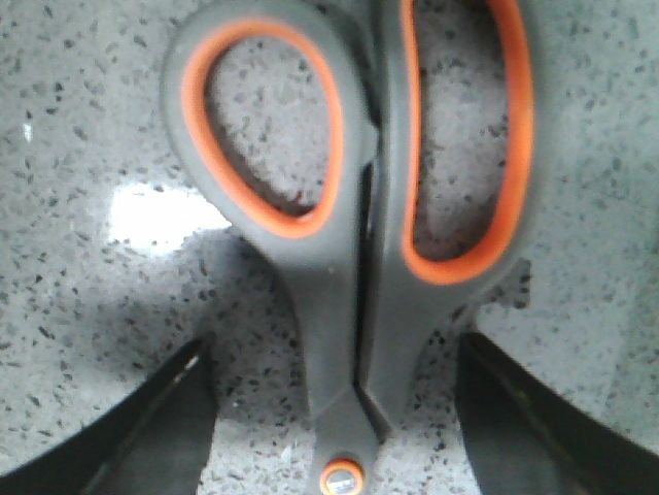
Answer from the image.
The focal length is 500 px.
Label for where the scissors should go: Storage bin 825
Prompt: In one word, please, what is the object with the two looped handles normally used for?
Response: Cutting

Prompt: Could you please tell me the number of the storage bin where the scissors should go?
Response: The scissors should go in storage bin 825.

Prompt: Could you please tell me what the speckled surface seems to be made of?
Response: It seems to be made of polished stone, such as granite, or a similar stone-like material.

Prompt: Is distance camera to the scissors at [356, 298] smaller than 25 cm?
Response: Yes

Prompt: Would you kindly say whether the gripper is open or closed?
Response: It is open.

